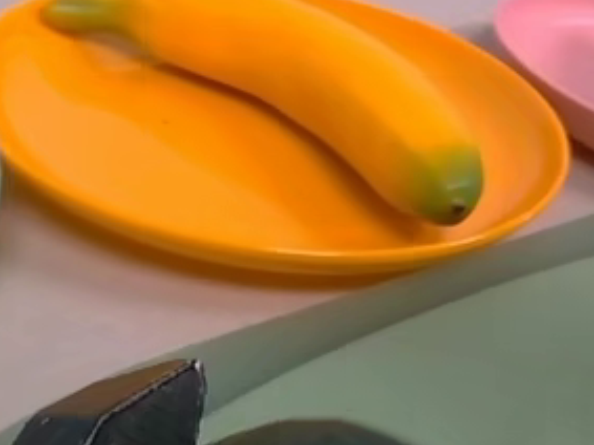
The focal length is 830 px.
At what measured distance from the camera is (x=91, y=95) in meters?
0.299

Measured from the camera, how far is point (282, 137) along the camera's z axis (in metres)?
0.299

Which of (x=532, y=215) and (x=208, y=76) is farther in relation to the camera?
(x=208, y=76)

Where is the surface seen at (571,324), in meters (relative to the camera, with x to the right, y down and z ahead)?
(0.078, 0.029, 0.227)

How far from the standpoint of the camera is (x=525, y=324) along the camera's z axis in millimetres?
224

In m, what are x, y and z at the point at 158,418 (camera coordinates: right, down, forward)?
(-0.015, 0.021, 0.091)

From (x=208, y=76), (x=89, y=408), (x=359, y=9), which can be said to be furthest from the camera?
(x=359, y=9)

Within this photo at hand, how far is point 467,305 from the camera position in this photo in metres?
0.228

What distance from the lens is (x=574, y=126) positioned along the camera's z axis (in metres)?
0.325

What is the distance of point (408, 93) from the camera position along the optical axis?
0.264 meters

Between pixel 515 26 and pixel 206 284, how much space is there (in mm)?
243

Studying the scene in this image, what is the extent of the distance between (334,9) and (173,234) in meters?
0.183

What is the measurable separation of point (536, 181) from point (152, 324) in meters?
0.142

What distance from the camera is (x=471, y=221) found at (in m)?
0.266

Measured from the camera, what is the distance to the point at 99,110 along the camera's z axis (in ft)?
0.962

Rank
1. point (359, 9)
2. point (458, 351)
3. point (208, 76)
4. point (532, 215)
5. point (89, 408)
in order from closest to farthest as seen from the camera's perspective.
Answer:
1. point (89, 408)
2. point (458, 351)
3. point (532, 215)
4. point (208, 76)
5. point (359, 9)

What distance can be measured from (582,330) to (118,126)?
163 millimetres

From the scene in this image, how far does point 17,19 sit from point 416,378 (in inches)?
7.75

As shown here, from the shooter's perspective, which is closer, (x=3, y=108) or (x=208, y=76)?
(x=3, y=108)

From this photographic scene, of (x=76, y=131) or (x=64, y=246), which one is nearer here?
(x=64, y=246)

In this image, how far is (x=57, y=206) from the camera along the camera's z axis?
0.811 feet

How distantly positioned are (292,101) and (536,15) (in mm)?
189

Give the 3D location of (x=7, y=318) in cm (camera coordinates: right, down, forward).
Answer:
(-6.9, 2.3, 20.8)
